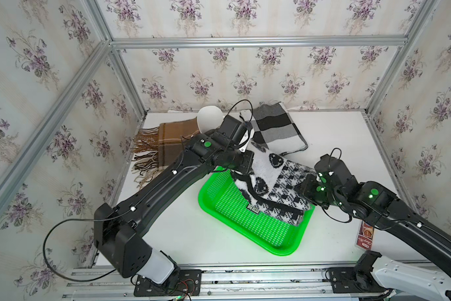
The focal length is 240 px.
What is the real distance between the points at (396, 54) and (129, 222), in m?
1.144
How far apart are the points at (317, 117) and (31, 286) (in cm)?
120.0
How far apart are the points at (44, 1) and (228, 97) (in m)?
0.745
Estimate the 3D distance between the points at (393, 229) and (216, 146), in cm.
40.2
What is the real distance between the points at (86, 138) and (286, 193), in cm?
74.1
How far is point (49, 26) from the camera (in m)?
0.684
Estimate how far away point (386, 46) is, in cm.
101.3
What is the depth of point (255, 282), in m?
0.762
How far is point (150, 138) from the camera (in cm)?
111.5
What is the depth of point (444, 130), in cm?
84.7
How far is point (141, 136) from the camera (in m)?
1.130
